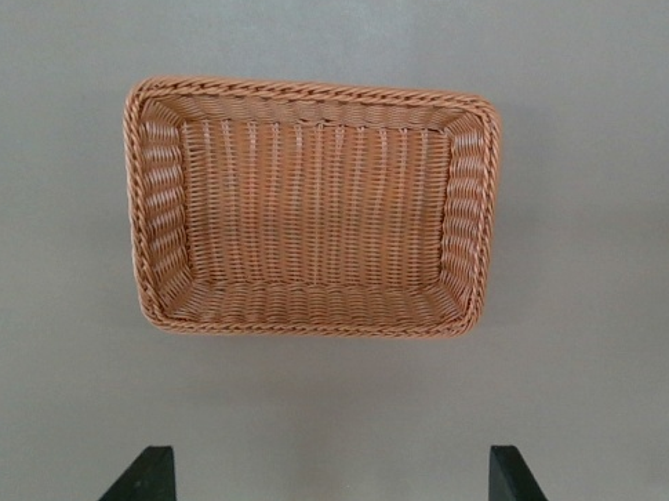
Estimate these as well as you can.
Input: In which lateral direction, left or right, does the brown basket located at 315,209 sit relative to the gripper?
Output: Left.
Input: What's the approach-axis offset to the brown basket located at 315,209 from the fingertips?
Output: 40.8 centimeters.
